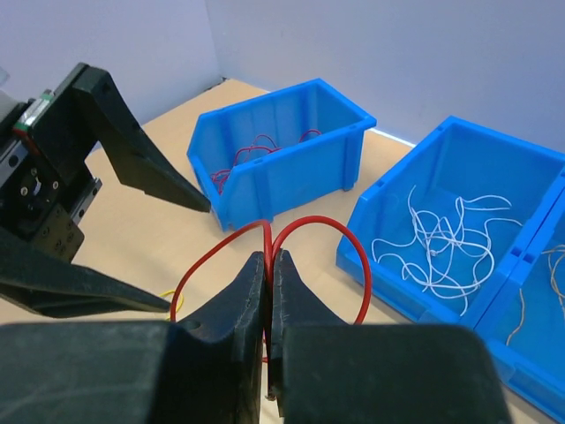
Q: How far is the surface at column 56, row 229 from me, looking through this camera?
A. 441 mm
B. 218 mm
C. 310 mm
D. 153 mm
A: B.
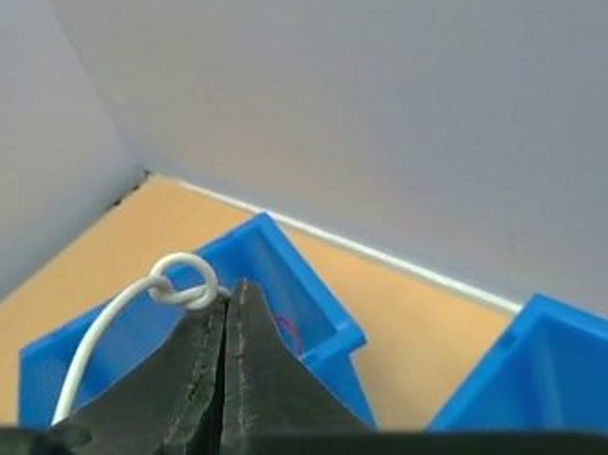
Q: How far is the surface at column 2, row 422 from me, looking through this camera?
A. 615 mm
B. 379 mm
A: A.
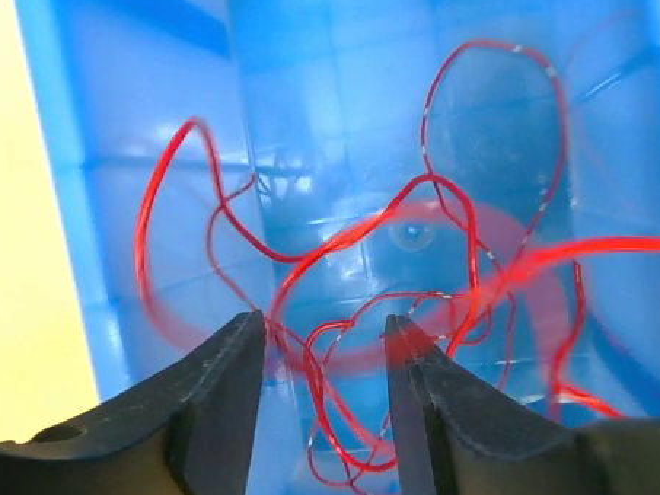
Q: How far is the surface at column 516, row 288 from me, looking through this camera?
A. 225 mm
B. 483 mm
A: A.
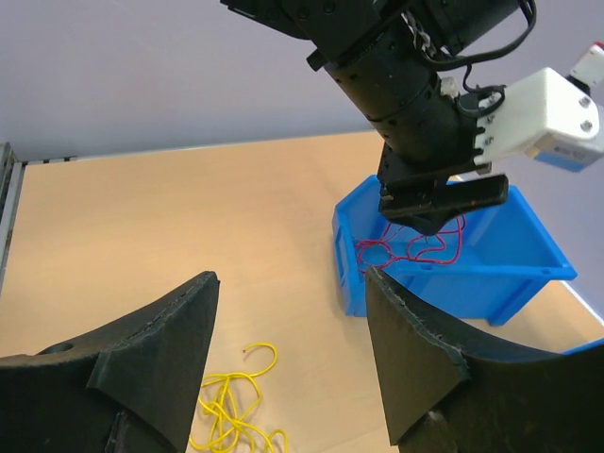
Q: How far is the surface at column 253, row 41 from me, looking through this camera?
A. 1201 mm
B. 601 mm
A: B.
